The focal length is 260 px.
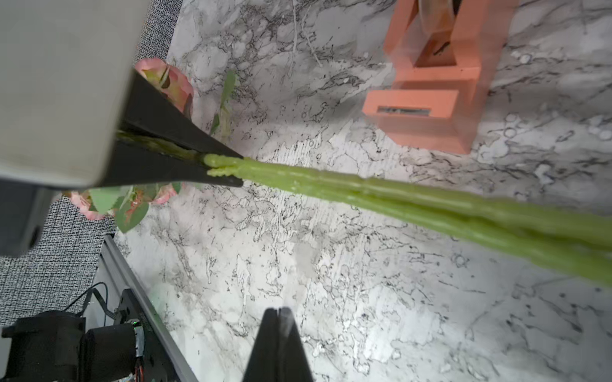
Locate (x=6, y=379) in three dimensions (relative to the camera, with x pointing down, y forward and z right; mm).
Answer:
(175, 227, -295)

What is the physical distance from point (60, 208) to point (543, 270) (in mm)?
730

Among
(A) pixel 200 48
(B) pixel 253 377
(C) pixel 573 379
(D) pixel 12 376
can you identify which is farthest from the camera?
(A) pixel 200 48

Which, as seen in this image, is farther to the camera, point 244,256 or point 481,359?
point 244,256

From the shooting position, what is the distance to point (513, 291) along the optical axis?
14.4 centimetres

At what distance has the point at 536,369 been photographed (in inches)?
5.32

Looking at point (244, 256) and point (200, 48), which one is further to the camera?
point (200, 48)

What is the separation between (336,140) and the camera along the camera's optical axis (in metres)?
0.226

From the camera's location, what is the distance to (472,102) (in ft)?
0.464

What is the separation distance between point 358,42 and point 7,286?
75.1 cm

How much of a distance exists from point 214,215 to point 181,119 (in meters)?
0.223

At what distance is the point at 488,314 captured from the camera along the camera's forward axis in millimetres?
148

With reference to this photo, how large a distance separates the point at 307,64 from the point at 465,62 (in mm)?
162

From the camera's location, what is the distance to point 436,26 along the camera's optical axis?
0.449 ft

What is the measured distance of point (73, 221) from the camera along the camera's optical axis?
0.514m

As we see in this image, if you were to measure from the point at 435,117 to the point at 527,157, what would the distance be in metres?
0.065

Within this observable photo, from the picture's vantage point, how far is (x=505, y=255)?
5.83 inches

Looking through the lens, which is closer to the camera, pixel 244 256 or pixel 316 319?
pixel 316 319

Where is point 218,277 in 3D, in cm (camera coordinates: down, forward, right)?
(9.2, 28.7, -10.2)

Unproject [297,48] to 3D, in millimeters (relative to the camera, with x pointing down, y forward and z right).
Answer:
(-148, 279, -11)

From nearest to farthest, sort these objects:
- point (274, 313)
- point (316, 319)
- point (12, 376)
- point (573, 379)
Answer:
point (274, 313) → point (573, 379) → point (316, 319) → point (12, 376)

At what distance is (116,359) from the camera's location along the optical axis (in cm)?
31.6

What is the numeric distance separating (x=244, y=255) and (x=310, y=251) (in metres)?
0.085
